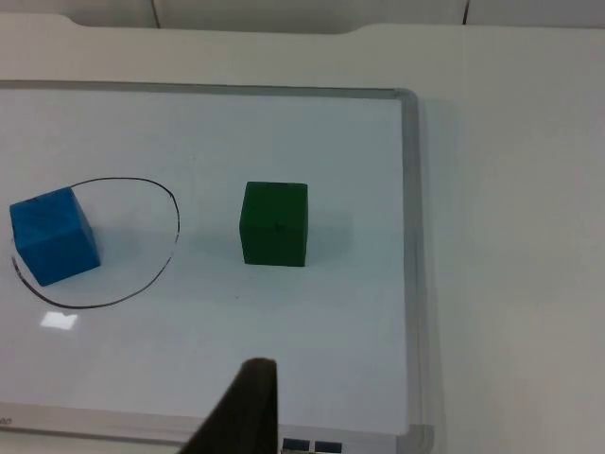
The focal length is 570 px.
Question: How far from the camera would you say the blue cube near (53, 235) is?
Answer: 43 centimetres

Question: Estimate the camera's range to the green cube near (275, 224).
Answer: 42 centimetres

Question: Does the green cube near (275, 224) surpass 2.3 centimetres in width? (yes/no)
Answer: yes

